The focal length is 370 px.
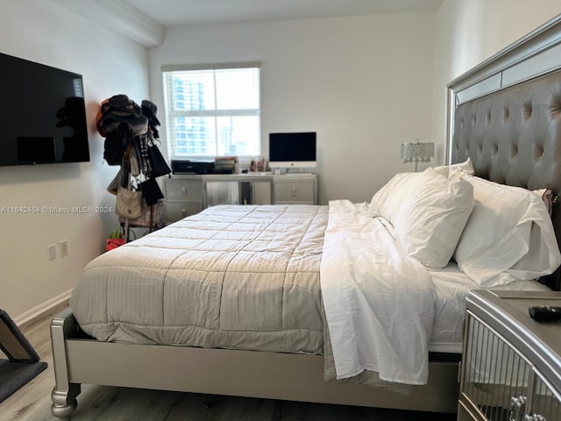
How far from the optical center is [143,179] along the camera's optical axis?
12.2ft

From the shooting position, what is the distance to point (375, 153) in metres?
4.15

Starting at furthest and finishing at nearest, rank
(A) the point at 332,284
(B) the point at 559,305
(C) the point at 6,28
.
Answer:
(C) the point at 6,28
(A) the point at 332,284
(B) the point at 559,305

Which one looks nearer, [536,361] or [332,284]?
[536,361]

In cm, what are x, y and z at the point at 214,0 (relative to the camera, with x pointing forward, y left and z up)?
(351, 62, 198)

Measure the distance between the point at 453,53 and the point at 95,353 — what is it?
348 cm

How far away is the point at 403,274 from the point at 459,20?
2667 mm

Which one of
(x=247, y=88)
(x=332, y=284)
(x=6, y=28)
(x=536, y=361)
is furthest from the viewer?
(x=247, y=88)

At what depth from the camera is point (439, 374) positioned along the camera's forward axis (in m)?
1.40

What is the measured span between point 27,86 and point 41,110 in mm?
186

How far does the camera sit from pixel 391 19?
12.8 feet

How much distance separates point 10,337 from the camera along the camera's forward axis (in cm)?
206

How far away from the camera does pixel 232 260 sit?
63.8 inches

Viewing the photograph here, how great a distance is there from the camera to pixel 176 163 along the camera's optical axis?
420cm

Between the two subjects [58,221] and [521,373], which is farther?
[58,221]

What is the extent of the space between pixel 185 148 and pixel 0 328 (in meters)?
2.97

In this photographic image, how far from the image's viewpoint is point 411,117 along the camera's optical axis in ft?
13.3

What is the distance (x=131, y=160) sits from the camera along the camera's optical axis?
3.47 m

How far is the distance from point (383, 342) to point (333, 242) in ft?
1.98

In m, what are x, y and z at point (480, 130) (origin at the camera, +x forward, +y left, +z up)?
(2.20, -1.18, 0.47)

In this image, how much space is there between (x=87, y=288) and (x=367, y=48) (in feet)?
11.9

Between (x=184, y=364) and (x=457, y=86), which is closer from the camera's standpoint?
(x=184, y=364)

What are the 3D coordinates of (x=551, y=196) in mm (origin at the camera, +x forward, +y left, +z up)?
(1410, -1027, 55)
